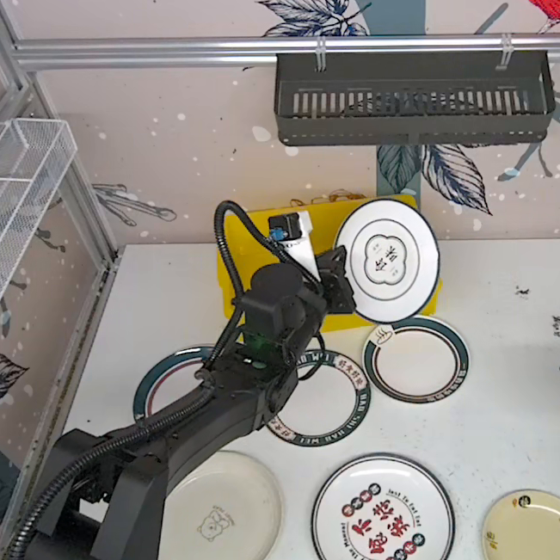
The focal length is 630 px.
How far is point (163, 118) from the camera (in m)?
1.084
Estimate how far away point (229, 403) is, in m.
0.608
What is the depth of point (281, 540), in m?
0.857
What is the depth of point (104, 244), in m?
1.258
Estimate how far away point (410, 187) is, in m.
1.211
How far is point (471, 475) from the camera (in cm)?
93.6
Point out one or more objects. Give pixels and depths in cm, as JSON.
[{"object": "white plate red characters", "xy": [383, 525], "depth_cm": 87.8}, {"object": "black hanging wire basket", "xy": [505, 95], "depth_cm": 97.9}]
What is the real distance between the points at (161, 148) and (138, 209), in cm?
16.1
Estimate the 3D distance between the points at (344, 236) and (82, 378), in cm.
53.8
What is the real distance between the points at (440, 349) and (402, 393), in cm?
12.2
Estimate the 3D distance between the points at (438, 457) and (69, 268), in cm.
76.7
